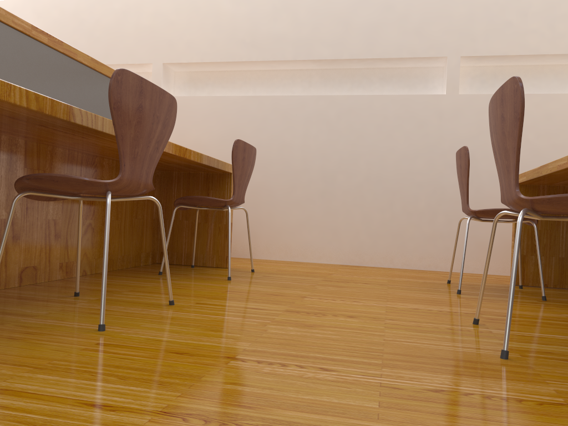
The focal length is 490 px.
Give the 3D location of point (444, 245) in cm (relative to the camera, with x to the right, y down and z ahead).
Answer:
(109, 22, 334)

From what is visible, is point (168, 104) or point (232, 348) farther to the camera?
point (168, 104)

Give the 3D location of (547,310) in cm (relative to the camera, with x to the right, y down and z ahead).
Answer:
(103, 38, 191)

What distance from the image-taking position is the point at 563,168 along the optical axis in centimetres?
197

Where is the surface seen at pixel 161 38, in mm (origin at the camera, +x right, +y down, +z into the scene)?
(-951, -1356, 3825)

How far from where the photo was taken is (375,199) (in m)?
3.45

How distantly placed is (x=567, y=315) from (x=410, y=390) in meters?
1.21

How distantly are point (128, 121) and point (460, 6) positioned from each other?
283cm

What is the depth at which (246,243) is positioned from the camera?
3643mm

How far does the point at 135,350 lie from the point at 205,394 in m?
0.31

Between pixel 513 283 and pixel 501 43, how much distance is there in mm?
2631

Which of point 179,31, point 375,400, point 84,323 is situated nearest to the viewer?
point 375,400

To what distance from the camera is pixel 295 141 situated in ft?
11.7

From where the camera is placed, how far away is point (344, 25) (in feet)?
11.6

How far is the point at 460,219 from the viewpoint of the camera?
2.58 m

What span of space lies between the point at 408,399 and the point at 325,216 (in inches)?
105

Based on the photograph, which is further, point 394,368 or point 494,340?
point 494,340

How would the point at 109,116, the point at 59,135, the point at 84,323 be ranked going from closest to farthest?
the point at 84,323 < the point at 59,135 < the point at 109,116

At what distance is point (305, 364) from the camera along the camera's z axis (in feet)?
3.44

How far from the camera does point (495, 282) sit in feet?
9.20

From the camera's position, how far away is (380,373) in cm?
101

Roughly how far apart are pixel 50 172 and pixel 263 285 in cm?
102

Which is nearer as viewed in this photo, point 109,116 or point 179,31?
point 109,116
